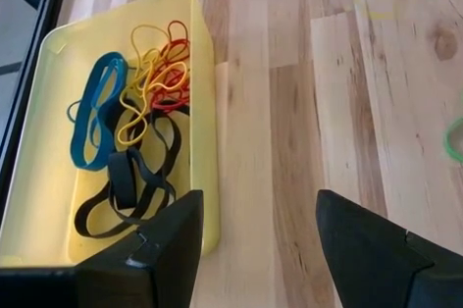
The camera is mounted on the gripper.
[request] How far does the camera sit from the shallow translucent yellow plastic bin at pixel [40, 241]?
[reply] 11.9 inches
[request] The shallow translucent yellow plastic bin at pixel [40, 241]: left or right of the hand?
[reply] left
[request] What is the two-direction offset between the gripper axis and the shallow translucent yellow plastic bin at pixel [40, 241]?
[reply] 7.9 inches left, then 5.1 inches down
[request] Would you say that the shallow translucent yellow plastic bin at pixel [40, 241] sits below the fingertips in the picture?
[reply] yes
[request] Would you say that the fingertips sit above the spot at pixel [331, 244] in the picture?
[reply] yes
